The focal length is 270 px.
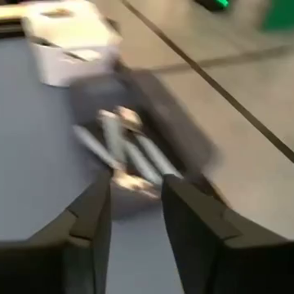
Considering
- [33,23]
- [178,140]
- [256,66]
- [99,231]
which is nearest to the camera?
[99,231]

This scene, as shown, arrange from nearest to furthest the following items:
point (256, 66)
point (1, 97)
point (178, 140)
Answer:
point (178, 140)
point (1, 97)
point (256, 66)

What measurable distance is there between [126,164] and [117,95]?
11.4 cm

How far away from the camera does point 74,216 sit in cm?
6.7

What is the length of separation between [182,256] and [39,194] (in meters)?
0.286

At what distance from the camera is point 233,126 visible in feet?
6.104

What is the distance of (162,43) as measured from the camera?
2519 millimetres

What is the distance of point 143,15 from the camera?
2894 mm

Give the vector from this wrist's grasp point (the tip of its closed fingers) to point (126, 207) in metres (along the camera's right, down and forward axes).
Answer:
(-0.019, 0.054, 0.206)

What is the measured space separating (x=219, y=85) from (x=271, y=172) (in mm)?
829

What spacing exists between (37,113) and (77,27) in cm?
18.8

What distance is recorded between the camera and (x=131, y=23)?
8.935 feet

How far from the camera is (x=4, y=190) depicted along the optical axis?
319 millimetres

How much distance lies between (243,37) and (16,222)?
117.67 inches

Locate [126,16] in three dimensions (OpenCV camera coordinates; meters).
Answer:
(-0.229, -1.403, 2.835)

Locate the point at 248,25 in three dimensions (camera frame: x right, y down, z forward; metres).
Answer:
(1.070, -1.297, 2.999)

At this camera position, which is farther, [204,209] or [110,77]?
[110,77]

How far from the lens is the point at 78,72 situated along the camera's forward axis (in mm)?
463

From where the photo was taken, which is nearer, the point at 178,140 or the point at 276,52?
the point at 178,140

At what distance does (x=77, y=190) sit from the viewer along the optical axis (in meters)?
0.339

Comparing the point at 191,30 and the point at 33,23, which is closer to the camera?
the point at 33,23

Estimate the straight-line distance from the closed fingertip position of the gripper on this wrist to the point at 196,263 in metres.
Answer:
0.042

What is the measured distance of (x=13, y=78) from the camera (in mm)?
472

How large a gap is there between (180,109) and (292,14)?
332.0 centimetres

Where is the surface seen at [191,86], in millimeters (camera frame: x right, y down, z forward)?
(332, -467, 2103)

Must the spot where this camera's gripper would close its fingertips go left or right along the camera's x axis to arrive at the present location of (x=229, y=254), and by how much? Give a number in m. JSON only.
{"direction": "right", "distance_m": 0.023}

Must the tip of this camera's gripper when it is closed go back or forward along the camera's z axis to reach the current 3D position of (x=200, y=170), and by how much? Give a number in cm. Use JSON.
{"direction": "forward", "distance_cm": 22.7}
